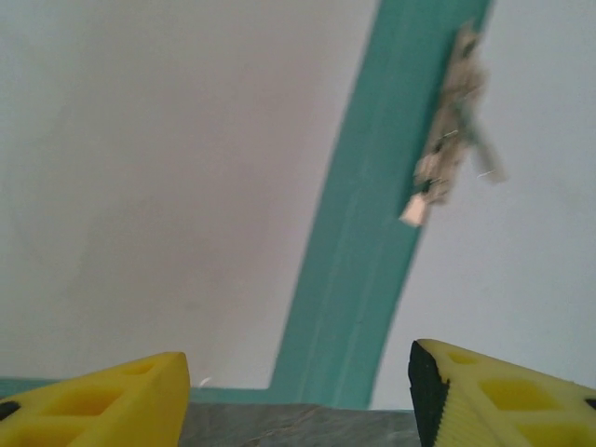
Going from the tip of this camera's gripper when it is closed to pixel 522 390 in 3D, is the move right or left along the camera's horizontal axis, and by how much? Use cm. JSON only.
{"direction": "right", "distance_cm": 4.3}

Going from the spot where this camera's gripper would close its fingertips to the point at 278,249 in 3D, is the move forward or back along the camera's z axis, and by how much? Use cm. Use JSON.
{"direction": "forward", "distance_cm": 7.7}

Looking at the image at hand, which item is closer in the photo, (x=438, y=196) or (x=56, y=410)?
(x=56, y=410)

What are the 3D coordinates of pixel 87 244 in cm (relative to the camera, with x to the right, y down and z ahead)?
(-8.2, 0.8, 14.4)

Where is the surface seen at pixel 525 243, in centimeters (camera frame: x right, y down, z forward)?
(14.2, 1.2, 22.3)

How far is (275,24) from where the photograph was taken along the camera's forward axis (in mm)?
152

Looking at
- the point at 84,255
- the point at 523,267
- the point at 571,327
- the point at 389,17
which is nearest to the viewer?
the point at 84,255

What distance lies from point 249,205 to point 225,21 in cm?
7.5

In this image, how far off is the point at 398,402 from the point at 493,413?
174 millimetres

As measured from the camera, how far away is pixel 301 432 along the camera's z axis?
196mm

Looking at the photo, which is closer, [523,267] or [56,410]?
[56,410]

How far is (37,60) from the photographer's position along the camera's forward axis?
12.8cm

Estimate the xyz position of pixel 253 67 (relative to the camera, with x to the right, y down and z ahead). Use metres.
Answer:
(-0.017, -0.066, 0.152)

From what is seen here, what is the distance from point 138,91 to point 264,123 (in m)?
0.05

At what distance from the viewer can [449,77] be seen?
7.18 inches

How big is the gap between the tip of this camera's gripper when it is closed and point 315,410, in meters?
0.12

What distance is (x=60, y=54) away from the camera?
0.13 metres

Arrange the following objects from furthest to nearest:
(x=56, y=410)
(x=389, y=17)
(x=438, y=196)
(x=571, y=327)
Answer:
(x=571, y=327) → (x=438, y=196) → (x=389, y=17) → (x=56, y=410)

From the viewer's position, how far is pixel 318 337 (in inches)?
7.30

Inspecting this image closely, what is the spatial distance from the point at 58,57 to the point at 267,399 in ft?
0.57

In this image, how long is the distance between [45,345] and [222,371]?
0.07m

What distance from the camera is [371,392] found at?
0.668 feet

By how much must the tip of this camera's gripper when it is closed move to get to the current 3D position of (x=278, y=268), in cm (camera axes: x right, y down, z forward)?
(-0.8, -1.4, 7.8)

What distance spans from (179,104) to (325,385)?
154mm

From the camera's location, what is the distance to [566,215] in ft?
0.76

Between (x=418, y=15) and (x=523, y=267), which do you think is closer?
(x=418, y=15)

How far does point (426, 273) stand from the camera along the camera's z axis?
0.20 meters
